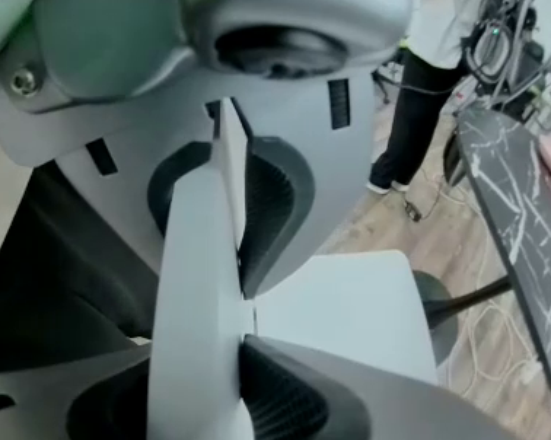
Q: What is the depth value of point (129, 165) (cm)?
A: 6.5 centimetres.
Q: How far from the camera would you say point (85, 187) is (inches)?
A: 2.5 inches.
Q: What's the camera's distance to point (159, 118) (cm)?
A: 6.0 centimetres.
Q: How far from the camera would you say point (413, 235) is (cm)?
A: 110.8 centimetres.
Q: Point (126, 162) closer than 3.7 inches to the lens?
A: Yes.
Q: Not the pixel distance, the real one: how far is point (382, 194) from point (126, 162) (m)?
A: 1.355 metres.
